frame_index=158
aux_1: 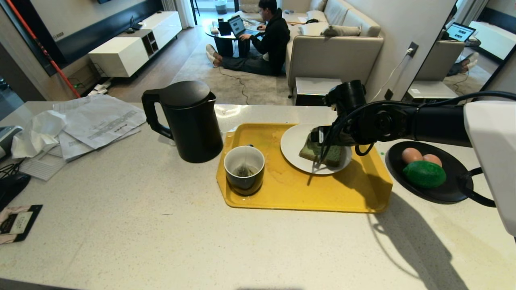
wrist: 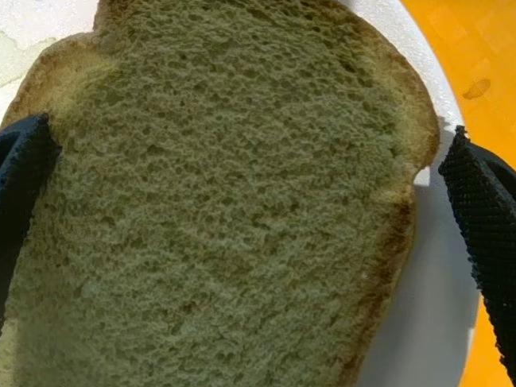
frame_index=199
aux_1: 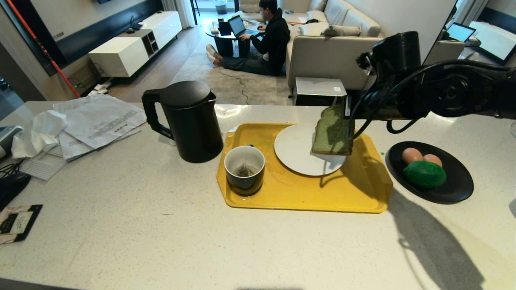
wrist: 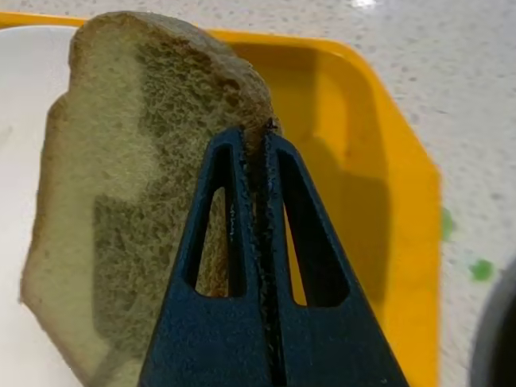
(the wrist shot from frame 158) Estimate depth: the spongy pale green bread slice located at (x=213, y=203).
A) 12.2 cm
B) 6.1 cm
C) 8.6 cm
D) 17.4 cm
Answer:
A
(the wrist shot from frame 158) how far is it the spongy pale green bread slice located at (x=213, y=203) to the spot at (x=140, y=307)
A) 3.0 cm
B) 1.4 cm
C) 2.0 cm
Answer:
A
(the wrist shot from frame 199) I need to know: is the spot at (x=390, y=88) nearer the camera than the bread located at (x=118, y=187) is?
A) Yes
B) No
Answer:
B
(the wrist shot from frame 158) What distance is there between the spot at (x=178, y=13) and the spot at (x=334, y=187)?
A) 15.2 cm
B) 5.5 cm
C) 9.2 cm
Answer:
B
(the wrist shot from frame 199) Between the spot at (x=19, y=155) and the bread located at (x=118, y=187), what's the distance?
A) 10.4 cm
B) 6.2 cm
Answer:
A
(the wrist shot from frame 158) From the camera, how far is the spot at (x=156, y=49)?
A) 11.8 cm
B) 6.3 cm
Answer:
A
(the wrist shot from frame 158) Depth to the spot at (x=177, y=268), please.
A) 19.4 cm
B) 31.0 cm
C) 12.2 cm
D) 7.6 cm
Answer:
C
